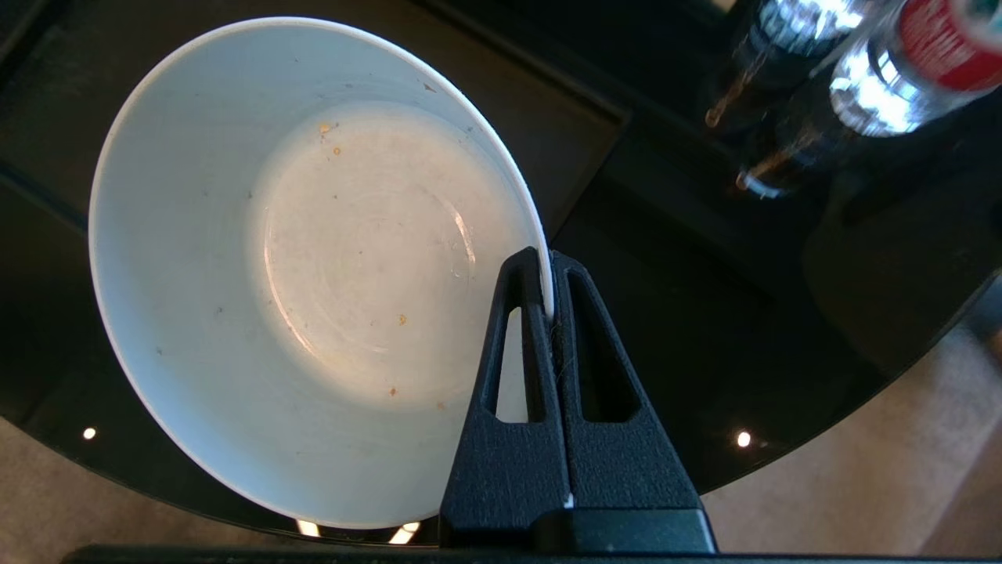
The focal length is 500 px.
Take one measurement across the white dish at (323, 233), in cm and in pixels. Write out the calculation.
Real size: about 12.1 cm
Opposite edges: (191, 457), (424, 63)
Apparent size = sqrt((424 - 191)^2 + (457 - 63)^2) = 458 px
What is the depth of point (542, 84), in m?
0.337
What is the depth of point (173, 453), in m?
0.314
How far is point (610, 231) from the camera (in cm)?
32.6
